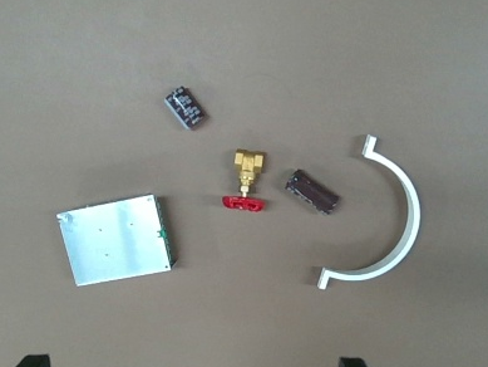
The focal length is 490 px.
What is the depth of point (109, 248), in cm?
61.6
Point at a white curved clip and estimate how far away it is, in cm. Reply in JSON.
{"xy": [400, 250], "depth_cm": 59.5}
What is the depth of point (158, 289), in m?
0.659
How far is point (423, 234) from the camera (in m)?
0.609
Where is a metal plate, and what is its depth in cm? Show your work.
Pixel: (116, 239)
Opposite edges: (67, 250), (164, 231)
Apparent size = sqrt((164 - 67)^2 + (250 - 231)^2) = 99 px
Real size ≈ 13.0 cm
Depth = focal length * real size / apparent size = 490 * 13.0 / 99 = 64.3 cm
